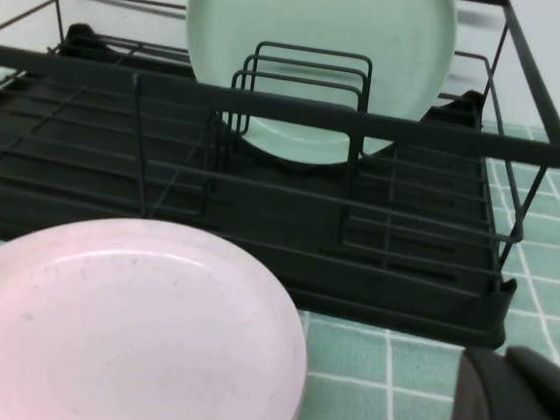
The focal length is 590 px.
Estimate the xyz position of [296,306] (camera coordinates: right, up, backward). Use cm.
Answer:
(1.0, -5.7, -34.7)

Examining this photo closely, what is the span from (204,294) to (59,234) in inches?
3.54

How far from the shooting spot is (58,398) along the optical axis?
0.269 metres

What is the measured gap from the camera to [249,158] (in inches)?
18.33

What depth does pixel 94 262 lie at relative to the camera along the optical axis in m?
0.330

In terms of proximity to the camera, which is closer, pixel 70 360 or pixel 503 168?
pixel 70 360

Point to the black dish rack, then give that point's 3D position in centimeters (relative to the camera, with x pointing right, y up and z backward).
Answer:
[425,287], at (8.8, -4.7, -36.1)

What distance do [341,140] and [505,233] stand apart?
0.138 meters

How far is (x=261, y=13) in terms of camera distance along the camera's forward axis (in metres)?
0.448

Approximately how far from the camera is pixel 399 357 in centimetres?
32.4

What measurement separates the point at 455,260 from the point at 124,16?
0.418 m

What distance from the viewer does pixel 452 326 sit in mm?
336

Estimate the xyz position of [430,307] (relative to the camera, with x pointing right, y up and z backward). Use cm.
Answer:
(8.8, -5.7, -34.8)

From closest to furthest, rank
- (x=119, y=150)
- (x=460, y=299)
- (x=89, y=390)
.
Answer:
1. (x=89, y=390)
2. (x=460, y=299)
3. (x=119, y=150)

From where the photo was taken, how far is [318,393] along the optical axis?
0.982 ft

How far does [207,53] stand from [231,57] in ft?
0.060

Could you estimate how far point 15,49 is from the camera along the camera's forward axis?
0.996 feet

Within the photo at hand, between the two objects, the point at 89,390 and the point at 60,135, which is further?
the point at 60,135
